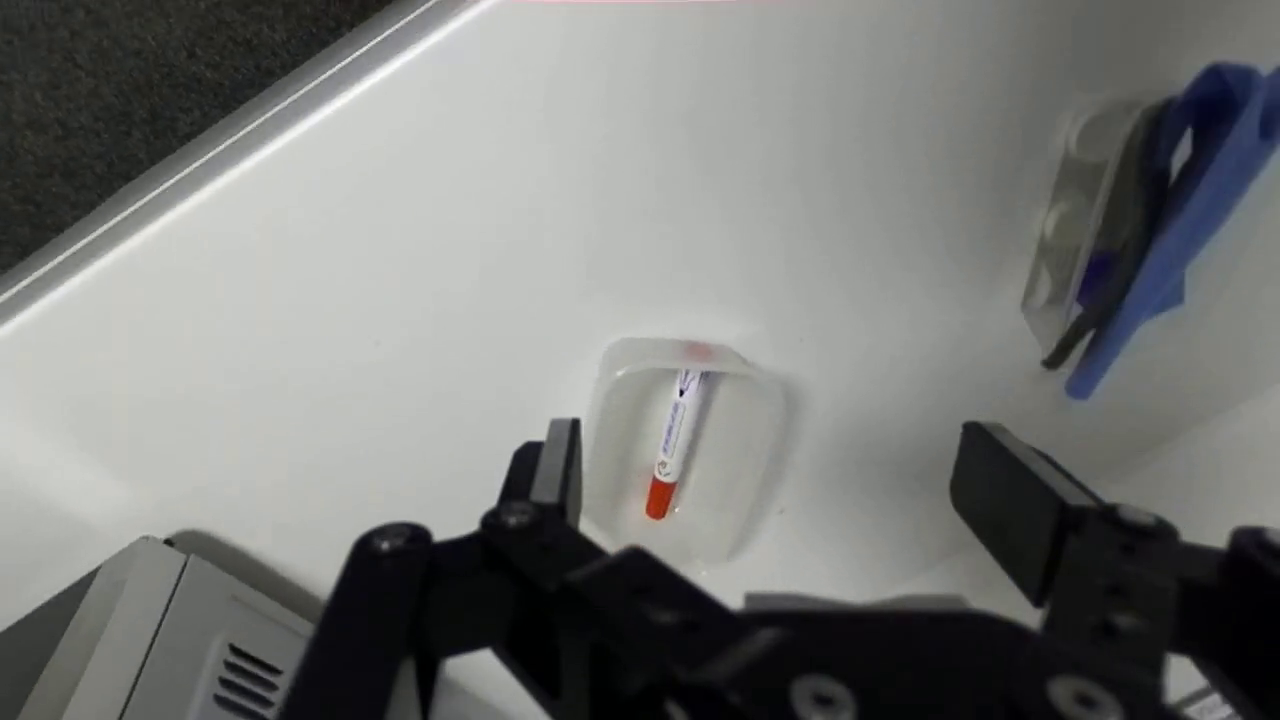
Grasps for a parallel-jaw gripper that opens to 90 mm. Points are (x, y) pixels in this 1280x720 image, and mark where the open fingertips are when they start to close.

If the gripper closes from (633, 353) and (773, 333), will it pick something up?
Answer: No

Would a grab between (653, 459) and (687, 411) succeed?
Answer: No

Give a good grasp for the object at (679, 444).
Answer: [[638, 440], [701, 430]]

